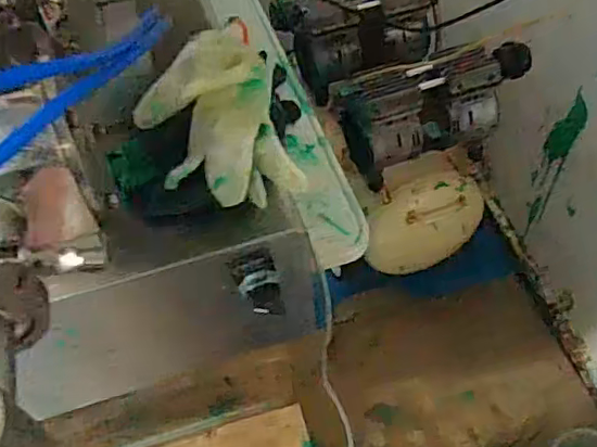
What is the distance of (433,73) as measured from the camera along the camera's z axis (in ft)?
3.542

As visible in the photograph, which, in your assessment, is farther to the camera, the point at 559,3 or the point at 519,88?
the point at 519,88

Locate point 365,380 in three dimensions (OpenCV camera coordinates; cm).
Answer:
(12.8, 30.1, 120.4)

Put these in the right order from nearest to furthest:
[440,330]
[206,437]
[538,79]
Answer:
[206,437] < [538,79] < [440,330]

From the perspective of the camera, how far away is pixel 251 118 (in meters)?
0.397

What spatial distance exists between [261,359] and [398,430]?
0.404m

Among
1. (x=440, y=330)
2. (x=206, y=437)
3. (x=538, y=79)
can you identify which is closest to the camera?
(x=206, y=437)

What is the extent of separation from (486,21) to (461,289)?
0.537m

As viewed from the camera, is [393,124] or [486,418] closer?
[393,124]

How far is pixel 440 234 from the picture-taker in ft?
4.050

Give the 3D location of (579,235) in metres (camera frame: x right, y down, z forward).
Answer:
(0.551, 0.025, 1.233)

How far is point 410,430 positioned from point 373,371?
128mm

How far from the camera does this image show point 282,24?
1230 millimetres

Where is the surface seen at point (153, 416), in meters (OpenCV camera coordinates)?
(-0.210, 0.279, 0.910)

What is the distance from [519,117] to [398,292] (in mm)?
424

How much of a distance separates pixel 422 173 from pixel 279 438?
53.7 centimetres

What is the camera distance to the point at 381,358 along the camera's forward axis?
1230 millimetres

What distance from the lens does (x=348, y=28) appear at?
1.190 metres

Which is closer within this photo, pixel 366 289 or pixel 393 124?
pixel 393 124

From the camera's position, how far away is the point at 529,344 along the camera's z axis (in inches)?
50.53

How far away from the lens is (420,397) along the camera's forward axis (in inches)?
48.17

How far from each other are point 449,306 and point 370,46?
551 mm

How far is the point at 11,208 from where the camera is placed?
29.2cm
